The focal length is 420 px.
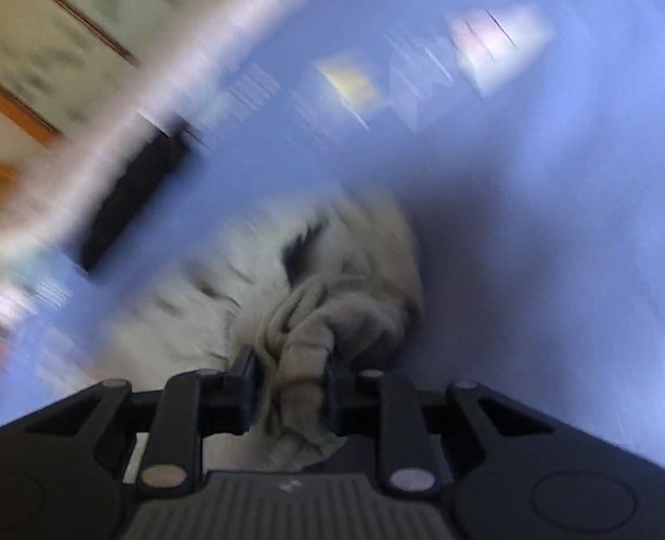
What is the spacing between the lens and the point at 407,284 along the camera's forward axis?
171 millimetres

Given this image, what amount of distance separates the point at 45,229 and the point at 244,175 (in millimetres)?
875

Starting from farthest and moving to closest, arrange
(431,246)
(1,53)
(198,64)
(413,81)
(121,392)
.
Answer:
(1,53), (198,64), (413,81), (431,246), (121,392)

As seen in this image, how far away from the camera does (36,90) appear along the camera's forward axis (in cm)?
172.3

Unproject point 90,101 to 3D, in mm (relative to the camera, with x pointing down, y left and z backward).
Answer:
(-915, 1294, -1878)

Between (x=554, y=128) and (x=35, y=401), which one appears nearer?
(x=554, y=128)

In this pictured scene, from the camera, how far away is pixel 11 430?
5.7 centimetres

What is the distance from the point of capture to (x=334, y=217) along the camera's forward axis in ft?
0.640

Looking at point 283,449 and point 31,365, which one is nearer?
point 283,449

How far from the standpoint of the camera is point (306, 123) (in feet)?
1.284

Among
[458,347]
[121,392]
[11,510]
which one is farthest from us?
[458,347]

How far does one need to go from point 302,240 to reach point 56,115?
2397mm

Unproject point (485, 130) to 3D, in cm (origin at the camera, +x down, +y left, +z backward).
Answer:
(-8.2, -9.4, -23.3)

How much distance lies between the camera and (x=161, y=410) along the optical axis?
0.075 meters

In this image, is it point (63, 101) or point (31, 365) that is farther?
point (63, 101)

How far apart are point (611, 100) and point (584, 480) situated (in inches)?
8.24

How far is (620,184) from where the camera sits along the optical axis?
0.157 m

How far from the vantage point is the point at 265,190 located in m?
0.369

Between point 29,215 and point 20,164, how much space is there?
3.002ft

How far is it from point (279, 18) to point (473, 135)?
0.664 meters

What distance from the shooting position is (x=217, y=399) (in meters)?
0.094

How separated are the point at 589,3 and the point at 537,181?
17.3 cm

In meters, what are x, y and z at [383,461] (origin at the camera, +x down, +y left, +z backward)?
(0.031, -0.009, -0.064)
